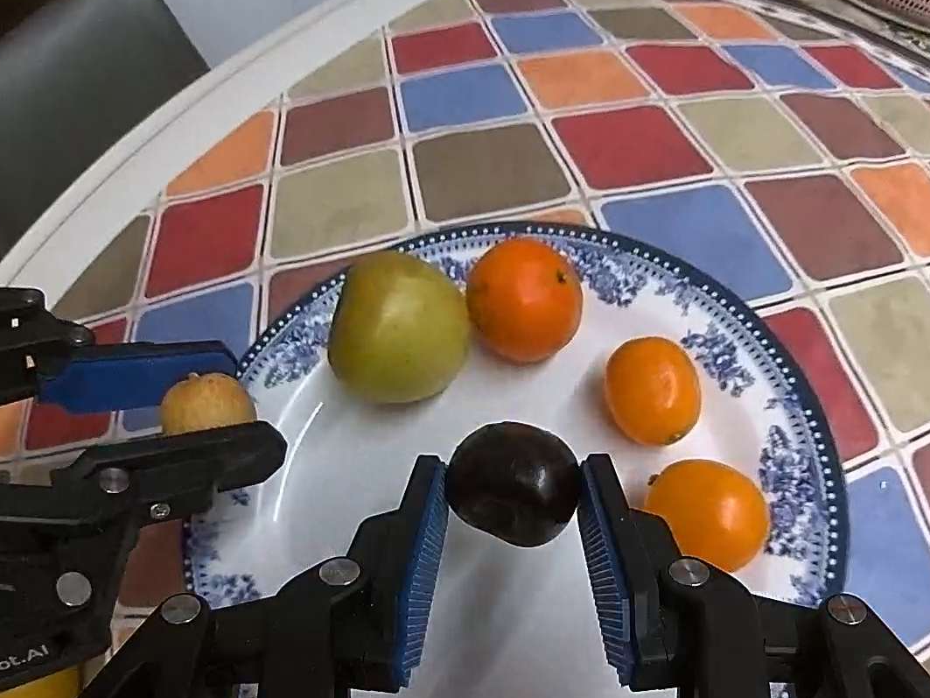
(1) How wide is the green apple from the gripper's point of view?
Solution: Just about 0.043 m.
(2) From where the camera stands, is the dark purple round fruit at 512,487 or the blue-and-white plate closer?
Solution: That's the dark purple round fruit.
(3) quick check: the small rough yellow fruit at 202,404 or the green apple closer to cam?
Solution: The small rough yellow fruit, I think.
